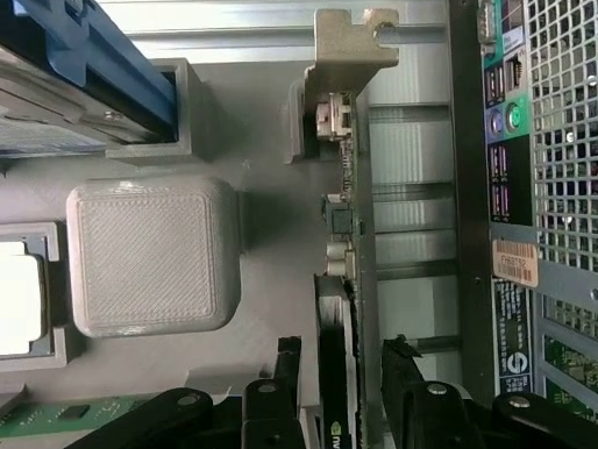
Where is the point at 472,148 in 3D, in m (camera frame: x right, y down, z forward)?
(0.082, -0.036, 0.211)

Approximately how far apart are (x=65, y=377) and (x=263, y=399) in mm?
161

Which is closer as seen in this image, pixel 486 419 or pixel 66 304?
pixel 486 419

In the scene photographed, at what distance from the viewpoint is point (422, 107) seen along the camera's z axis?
0.748 feet

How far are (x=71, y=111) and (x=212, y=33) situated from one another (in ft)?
0.395

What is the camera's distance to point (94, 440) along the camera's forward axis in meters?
0.086

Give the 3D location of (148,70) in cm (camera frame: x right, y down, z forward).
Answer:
(-4.8, -4.9, 14.8)

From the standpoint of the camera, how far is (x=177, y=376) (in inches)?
8.80

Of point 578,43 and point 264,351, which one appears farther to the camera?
point 264,351

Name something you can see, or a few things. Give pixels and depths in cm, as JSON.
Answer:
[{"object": "graphics card", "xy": [342, 264], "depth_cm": 15.3}]

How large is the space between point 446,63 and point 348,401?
6.50 inches

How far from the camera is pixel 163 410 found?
9.6 centimetres

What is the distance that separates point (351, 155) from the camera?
0.150 meters

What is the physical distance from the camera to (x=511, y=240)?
0.641ft

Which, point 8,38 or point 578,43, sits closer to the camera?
point 8,38

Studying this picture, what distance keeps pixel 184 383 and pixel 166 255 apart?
15.4cm

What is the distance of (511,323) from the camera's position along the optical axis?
0.710 ft

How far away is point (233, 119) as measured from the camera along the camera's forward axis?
221mm
